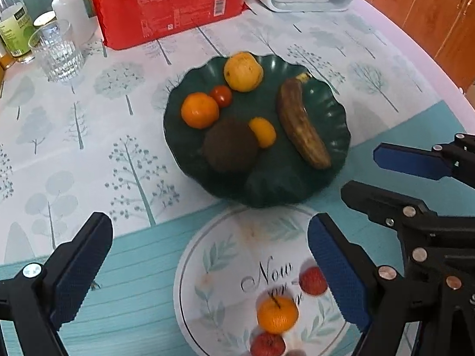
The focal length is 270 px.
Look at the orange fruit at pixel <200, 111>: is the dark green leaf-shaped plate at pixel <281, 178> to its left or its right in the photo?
right

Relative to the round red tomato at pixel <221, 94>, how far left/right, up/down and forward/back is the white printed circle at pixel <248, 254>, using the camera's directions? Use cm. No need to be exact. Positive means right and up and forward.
+2, -18, -8

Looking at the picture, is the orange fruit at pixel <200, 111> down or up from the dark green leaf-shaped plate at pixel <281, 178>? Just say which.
up

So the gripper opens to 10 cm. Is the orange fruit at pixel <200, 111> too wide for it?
no

